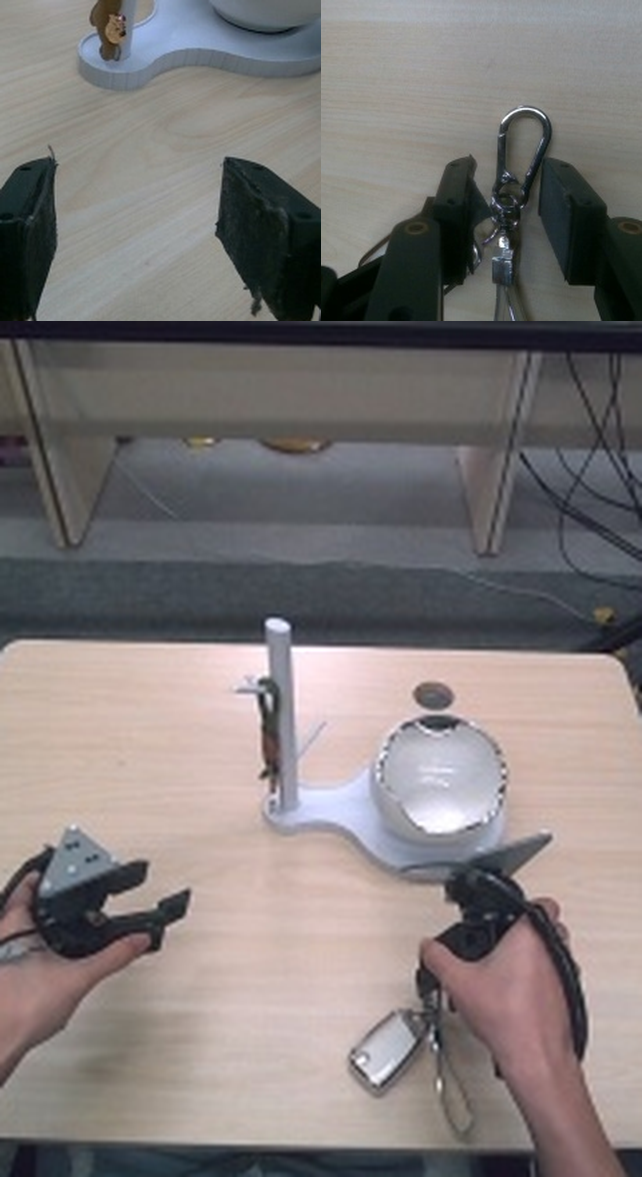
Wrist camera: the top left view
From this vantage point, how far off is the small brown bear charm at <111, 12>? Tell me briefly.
Depth: 22.1 centimetres.
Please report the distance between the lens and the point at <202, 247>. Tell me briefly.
Its depth is about 18.8 centimetres.
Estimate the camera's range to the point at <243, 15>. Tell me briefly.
Approximately 29.3 centimetres.
